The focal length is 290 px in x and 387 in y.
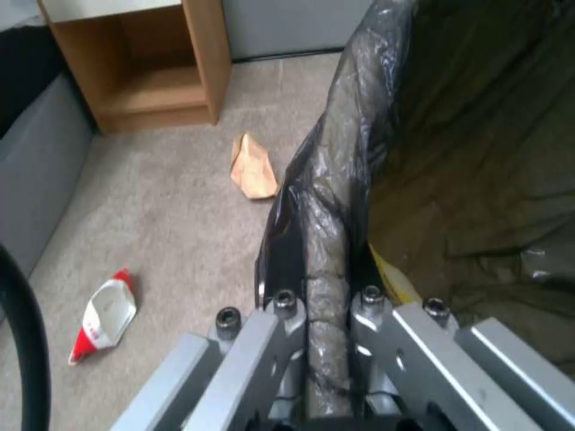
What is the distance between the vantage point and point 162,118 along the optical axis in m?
0.98

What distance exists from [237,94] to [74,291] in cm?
66.8

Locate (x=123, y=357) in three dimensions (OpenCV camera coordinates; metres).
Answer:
(-0.313, 0.198, 0.568)

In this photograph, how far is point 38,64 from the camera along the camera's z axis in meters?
0.76

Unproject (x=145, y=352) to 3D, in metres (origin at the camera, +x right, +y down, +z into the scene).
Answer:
(-0.271, 0.192, 0.570)

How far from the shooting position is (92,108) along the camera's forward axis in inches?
36.49

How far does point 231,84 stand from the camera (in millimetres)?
1085

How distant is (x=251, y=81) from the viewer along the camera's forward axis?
42.92 inches

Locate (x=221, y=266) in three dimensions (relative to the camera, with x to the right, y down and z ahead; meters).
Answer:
(-0.146, 0.078, 0.668)

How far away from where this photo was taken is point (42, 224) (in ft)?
2.39

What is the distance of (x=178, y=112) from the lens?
3.179 ft

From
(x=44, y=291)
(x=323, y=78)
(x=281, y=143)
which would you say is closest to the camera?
(x=44, y=291)

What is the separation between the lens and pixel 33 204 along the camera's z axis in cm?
70.5

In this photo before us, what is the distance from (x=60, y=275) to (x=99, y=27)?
2.076 ft

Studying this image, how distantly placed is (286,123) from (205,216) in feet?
1.15

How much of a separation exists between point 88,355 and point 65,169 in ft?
1.46

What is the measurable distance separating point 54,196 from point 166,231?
0.31 metres

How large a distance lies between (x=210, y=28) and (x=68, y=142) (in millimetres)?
480

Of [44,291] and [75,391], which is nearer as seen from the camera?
[75,391]

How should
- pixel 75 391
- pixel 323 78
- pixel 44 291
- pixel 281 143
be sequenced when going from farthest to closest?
pixel 323 78 → pixel 281 143 → pixel 44 291 → pixel 75 391

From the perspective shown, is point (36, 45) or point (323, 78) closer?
point (36, 45)

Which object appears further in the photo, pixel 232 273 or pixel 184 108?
pixel 184 108

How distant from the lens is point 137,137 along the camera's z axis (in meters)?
0.96
